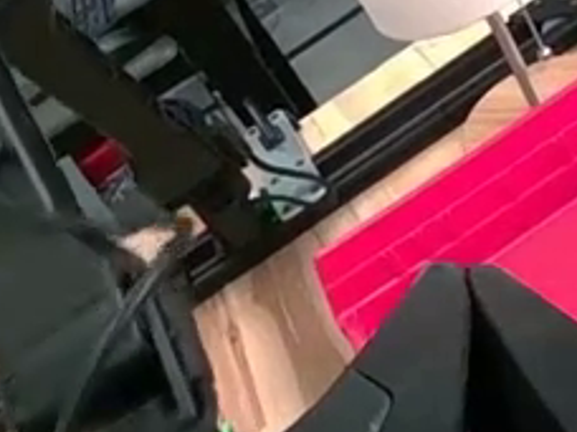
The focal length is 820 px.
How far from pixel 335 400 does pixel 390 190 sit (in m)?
0.67

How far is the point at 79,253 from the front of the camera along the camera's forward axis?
0.36 m

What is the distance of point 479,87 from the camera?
745mm

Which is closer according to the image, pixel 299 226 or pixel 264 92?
pixel 299 226

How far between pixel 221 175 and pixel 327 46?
248.0 centimetres

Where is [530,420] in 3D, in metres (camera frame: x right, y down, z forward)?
(0.022, 0.018, 0.073)

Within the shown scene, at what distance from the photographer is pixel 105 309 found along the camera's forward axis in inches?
13.68

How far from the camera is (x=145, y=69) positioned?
3.824 feet

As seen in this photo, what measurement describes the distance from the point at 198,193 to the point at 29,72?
217 millimetres

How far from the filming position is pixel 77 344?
1.135 feet

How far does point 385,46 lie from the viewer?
285.5 cm

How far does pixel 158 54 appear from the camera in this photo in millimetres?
1147

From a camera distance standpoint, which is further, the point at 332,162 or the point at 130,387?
the point at 332,162

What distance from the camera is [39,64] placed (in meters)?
0.54

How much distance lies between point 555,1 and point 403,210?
357mm

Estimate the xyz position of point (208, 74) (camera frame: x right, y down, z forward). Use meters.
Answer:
(-0.105, -0.196, 1.146)

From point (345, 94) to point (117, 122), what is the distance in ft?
1.11

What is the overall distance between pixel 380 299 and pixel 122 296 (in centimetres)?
22.7

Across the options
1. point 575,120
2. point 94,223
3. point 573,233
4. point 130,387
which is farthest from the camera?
point 575,120

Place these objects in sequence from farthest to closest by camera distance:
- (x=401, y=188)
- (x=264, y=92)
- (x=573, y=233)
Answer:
(x=264, y=92), (x=401, y=188), (x=573, y=233)

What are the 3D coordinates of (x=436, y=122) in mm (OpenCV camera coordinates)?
(137, -86, 742)

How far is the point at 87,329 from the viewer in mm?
347

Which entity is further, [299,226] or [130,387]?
[299,226]
